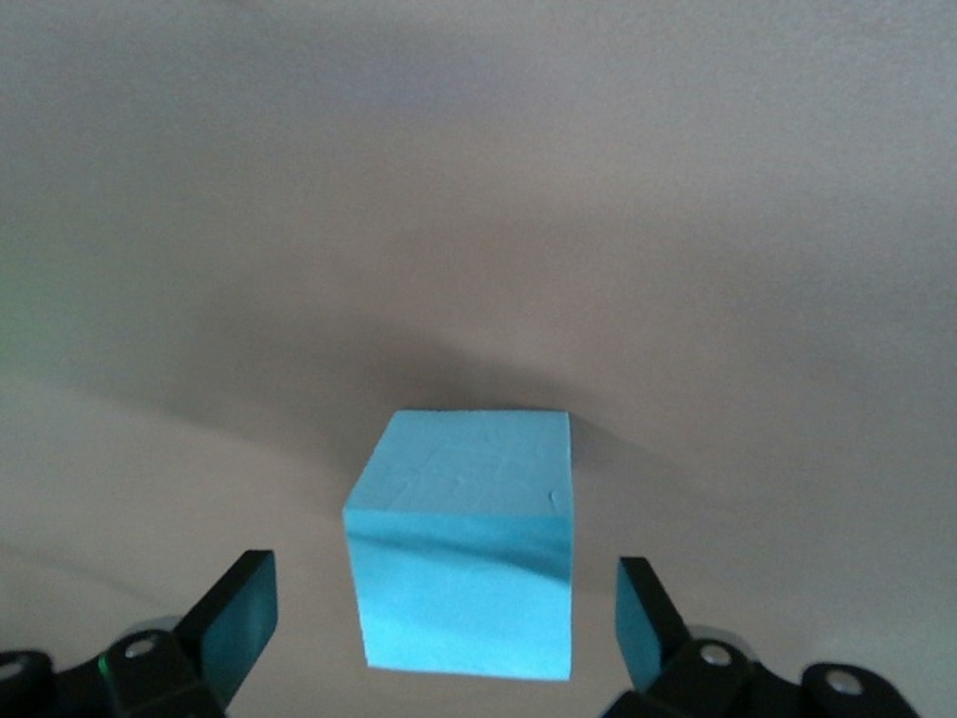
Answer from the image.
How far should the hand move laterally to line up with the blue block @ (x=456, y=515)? 0.4 centimeters right
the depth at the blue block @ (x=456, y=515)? 14.9 centimeters
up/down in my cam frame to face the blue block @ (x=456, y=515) up
